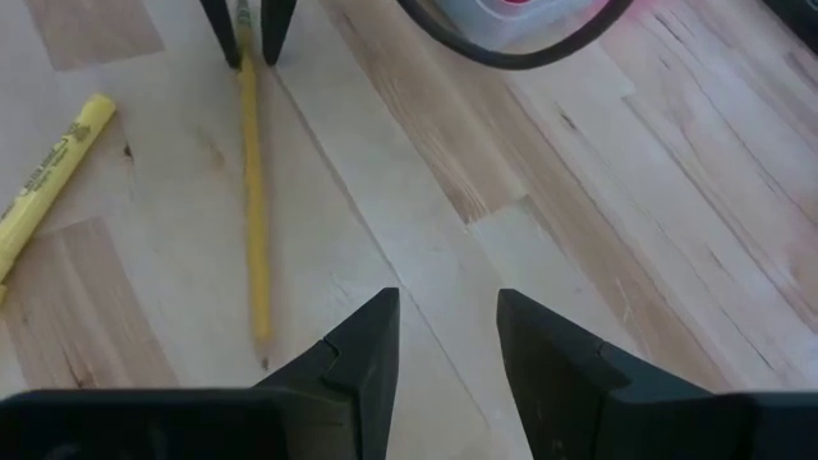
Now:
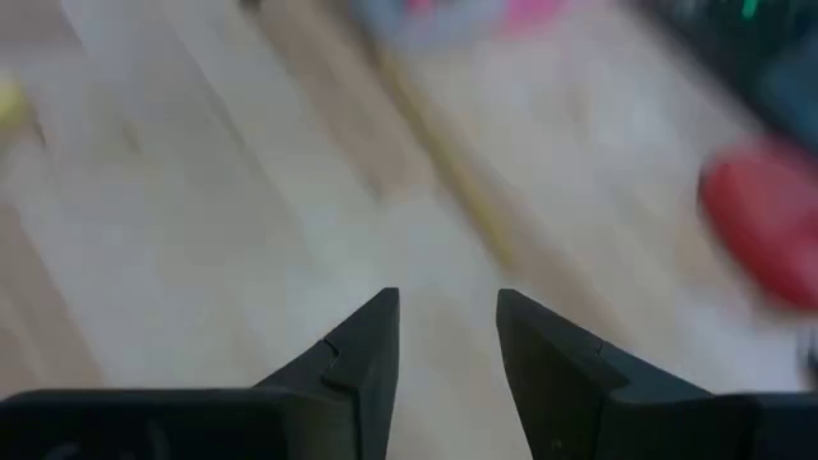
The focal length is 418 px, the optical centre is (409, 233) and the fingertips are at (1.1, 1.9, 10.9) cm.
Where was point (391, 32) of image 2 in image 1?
[481, 27]
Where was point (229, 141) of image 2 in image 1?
[314, 160]
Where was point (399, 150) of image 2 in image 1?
[484, 158]
